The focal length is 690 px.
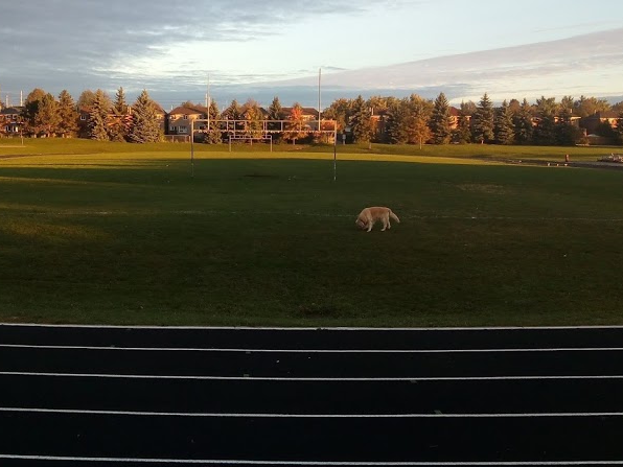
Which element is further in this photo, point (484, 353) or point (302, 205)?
point (302, 205)

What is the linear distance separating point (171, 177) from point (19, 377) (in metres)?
33.1

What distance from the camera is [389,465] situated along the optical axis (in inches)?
279

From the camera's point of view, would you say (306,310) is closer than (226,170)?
Yes

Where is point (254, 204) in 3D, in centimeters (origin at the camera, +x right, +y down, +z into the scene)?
(-224, -114, 2705)

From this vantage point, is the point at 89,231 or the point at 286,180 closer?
the point at 89,231

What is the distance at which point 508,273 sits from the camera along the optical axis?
16.9 meters

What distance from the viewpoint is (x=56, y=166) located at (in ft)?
165

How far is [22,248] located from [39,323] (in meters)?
6.37

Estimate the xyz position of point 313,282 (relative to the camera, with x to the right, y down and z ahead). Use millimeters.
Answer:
(22, 1105, 15697)

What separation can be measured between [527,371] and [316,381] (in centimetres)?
308

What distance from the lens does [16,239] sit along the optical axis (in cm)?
1832

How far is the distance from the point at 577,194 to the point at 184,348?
28390 mm

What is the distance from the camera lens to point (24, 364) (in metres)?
9.67

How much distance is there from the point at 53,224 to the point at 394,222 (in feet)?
34.8

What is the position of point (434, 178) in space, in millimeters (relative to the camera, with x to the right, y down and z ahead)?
(7389, -3363, 42921)

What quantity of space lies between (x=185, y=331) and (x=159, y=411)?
3.54 metres

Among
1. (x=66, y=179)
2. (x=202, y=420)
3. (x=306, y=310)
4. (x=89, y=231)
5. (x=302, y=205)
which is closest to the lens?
(x=202, y=420)

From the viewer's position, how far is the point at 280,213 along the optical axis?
2418cm

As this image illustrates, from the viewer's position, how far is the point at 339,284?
615 inches

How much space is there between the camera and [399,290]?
15.3 m

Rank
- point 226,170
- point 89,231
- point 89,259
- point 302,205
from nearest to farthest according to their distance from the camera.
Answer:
1. point 89,259
2. point 89,231
3. point 302,205
4. point 226,170

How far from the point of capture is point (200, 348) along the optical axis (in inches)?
422
